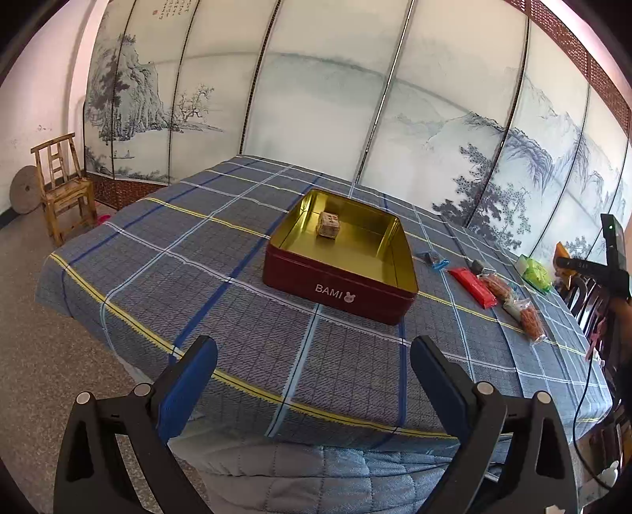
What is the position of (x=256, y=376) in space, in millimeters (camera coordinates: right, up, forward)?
(-48, -89, 184)

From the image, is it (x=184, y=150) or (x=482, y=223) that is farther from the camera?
(x=184, y=150)

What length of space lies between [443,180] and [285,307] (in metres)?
0.855

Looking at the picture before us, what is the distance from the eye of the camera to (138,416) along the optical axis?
0.156 ft

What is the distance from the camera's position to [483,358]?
26.0 centimetres

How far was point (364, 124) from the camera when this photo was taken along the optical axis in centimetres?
76.9

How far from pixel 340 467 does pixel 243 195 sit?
0.475m

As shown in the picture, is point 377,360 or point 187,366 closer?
point 187,366

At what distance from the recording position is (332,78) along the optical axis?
688 millimetres

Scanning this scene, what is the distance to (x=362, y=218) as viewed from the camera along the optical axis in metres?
0.454

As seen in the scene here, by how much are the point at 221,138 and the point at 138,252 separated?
2.858 ft

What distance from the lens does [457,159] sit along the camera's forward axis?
2.445ft

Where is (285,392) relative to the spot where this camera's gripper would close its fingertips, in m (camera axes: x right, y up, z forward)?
(-0.024, -0.066, 0.050)

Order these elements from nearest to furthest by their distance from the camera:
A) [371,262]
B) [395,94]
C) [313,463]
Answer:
[313,463] < [371,262] < [395,94]

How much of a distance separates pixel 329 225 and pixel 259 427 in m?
0.306

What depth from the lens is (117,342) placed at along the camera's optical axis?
7.53 inches

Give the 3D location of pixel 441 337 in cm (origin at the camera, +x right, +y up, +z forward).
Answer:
(16.4, -8.9, 27.5)

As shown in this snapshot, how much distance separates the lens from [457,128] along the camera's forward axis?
0.679 meters

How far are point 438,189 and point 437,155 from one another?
0.137 meters

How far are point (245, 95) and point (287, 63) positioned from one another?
0.217m

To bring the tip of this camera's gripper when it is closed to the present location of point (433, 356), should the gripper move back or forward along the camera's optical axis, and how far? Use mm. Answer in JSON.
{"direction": "back", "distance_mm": 46}

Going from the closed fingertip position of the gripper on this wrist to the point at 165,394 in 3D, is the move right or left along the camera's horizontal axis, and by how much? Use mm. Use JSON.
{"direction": "left", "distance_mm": 48}

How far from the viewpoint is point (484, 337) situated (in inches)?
11.57

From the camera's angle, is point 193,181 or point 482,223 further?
point 482,223

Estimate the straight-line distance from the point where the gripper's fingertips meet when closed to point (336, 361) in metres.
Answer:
0.104

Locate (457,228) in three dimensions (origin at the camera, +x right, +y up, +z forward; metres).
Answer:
(0.474, 0.133, 0.702)

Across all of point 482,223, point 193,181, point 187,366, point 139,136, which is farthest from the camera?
point 139,136
